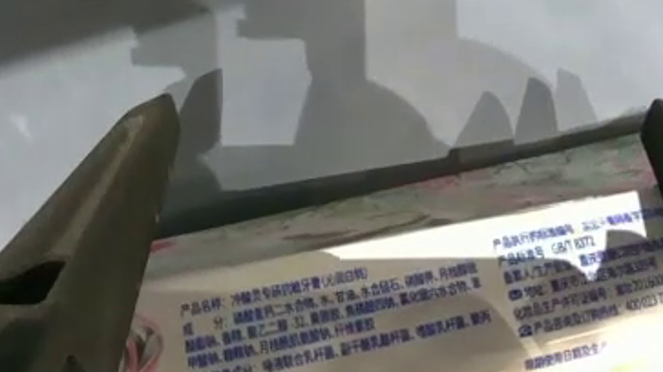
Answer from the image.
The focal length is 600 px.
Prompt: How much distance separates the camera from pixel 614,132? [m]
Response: 0.166 m

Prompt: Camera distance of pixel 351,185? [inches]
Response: 6.7 in

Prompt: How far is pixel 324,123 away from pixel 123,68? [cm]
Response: 5.7 cm

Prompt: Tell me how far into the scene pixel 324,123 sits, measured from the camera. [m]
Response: 0.167 m

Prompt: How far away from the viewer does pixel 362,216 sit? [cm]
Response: 13.6 cm

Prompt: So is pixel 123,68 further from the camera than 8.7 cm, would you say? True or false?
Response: true

